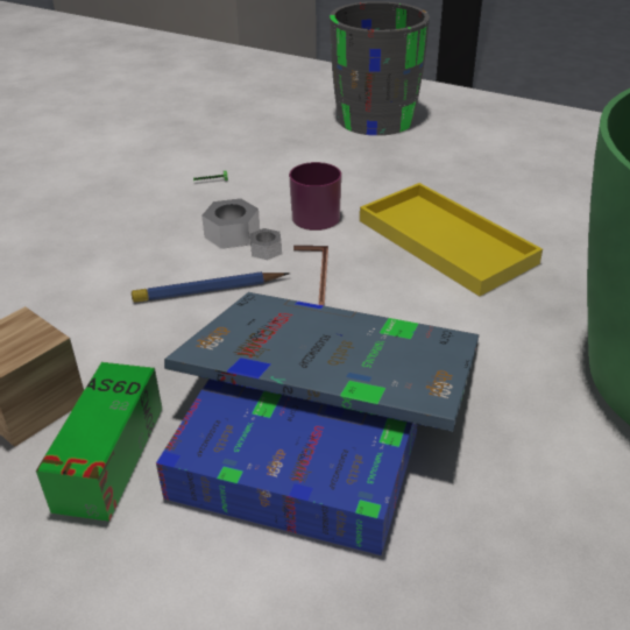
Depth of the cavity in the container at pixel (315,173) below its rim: 2.7 centimeters
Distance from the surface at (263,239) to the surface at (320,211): 4.2 centimeters
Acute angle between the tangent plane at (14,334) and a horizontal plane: 0°
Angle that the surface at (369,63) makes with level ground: 87°
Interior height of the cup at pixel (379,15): 8.1 centimeters
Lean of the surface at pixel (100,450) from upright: 90°
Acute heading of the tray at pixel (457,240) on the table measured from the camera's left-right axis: 53°
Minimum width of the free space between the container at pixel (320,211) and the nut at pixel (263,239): 2.4 centimeters
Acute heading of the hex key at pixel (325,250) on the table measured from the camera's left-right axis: 87°
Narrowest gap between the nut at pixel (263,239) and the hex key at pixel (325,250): 0.7 centimeters
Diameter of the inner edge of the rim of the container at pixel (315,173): 3.2 centimeters
